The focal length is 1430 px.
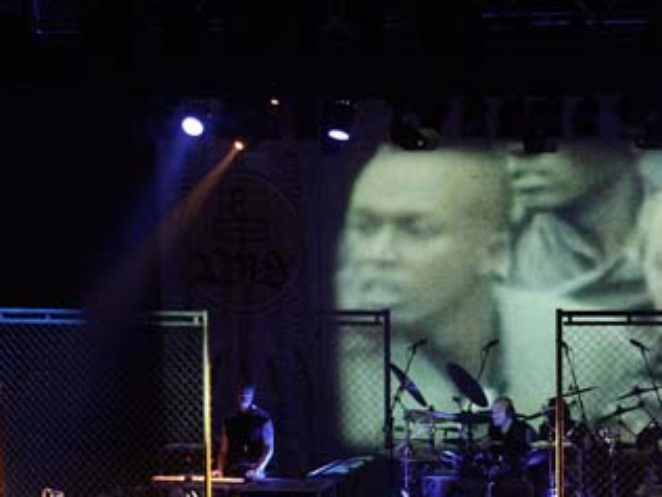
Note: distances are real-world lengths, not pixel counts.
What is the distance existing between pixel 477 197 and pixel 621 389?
334cm

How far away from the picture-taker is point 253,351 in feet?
66.7

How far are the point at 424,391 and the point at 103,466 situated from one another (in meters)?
4.62

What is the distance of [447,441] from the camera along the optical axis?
61.2ft

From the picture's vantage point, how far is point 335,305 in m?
20.3

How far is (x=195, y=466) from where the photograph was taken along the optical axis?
683 inches

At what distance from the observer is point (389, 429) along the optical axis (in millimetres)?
18712

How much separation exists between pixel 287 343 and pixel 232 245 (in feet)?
5.25

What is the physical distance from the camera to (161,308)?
20.6 meters

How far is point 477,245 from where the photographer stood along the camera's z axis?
19.9 meters

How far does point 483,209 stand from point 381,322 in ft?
7.02

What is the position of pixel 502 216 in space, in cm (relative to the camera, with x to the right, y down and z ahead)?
(239, -45, 1984)

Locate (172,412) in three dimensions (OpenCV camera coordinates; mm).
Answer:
(-2230, 2309, 20180)

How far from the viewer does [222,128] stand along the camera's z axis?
59.5 ft

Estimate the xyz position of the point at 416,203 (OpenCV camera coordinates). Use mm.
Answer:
(1208, -634, 20110)

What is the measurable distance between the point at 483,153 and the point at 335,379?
12.5 feet

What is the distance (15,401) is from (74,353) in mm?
1397

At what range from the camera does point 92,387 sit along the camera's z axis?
60.8 ft
